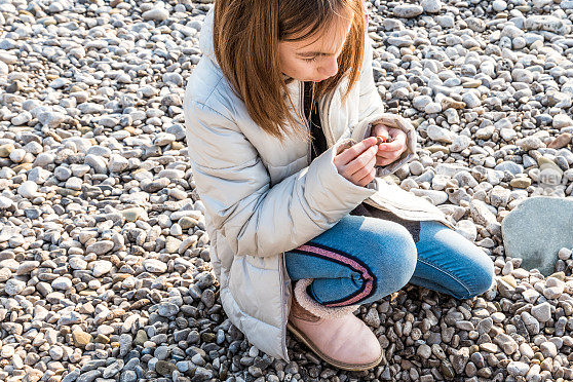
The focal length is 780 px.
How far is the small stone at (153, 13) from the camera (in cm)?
464.8
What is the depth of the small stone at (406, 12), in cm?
457.4
